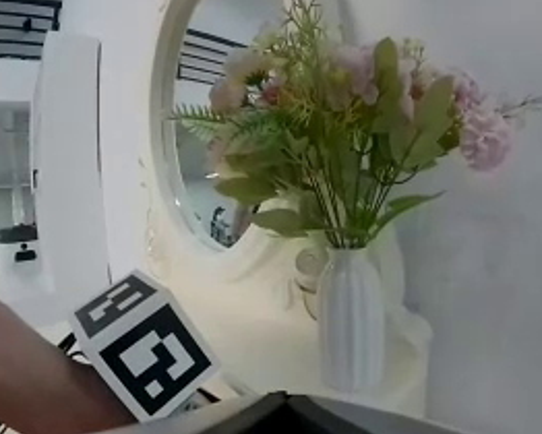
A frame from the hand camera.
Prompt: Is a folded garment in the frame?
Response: nope

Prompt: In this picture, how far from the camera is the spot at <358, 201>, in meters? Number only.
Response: 0.244

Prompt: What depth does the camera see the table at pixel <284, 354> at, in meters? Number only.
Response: 0.331

